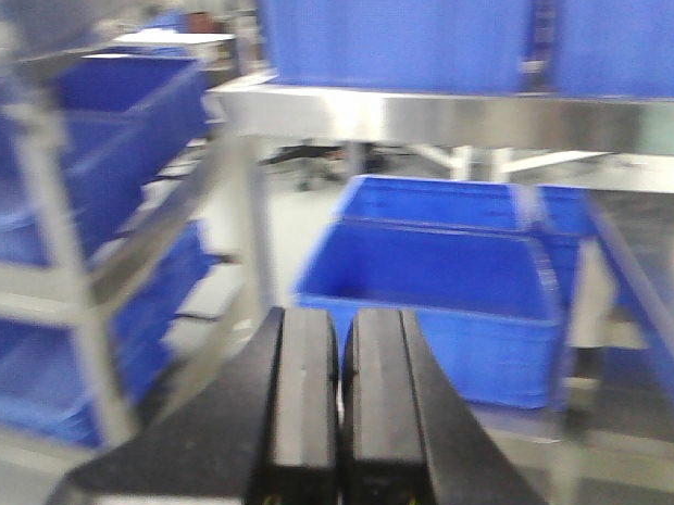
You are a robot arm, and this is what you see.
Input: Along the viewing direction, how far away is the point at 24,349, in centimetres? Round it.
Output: 121 centimetres
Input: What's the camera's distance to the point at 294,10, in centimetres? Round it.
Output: 67 centimetres
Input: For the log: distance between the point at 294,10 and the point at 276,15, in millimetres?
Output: 23 millimetres
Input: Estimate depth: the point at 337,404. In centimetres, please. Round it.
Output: 9 centimetres
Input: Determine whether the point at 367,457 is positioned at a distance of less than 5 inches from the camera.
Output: yes
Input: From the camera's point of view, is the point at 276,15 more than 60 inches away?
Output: no
